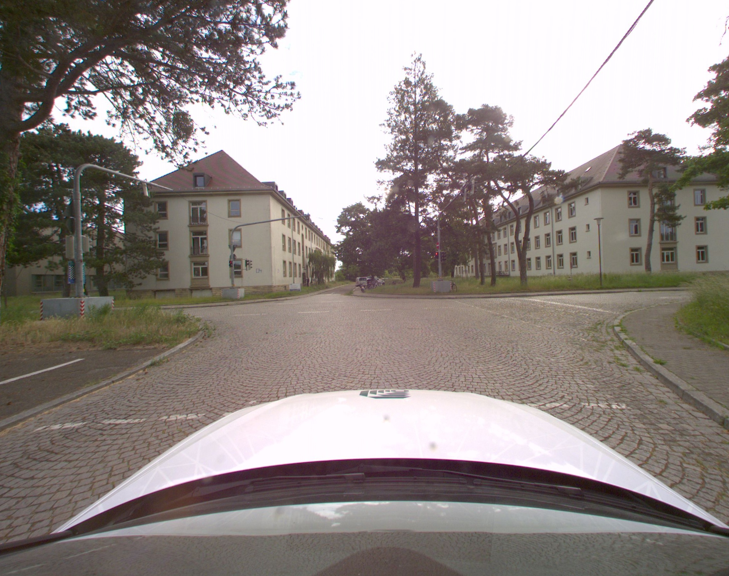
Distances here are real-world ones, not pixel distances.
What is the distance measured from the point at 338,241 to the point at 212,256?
55.1ft

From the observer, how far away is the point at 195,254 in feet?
124

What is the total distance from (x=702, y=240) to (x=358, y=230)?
142ft

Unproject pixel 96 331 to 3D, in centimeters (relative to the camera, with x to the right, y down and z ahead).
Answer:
(-680, 108, 810)

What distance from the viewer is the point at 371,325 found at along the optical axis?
31.5 ft

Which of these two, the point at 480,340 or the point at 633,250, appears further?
the point at 633,250

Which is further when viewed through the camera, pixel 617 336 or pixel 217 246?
pixel 217 246

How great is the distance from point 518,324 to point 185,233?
37561 millimetres

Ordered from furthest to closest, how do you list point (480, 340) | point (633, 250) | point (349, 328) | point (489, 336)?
point (633, 250)
point (349, 328)
point (489, 336)
point (480, 340)

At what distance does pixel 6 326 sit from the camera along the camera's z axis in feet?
29.1

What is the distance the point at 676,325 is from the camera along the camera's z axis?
7.27 meters

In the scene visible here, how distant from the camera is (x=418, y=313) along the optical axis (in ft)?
40.6

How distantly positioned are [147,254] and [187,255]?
17.1ft

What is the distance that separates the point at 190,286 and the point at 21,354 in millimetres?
31515

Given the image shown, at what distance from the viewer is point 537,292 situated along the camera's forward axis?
70.4ft

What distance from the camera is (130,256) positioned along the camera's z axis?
118 feet

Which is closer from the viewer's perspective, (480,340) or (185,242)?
(480,340)

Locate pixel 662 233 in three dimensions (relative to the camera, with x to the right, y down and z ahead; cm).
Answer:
(3651, -653, 3472)

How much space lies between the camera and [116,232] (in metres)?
31.3

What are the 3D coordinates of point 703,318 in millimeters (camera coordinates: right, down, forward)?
(7799, 689, 6546)

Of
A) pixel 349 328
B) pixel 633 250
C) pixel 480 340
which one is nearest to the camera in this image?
pixel 480 340

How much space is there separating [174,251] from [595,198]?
51.3m

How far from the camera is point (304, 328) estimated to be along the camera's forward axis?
31.8ft
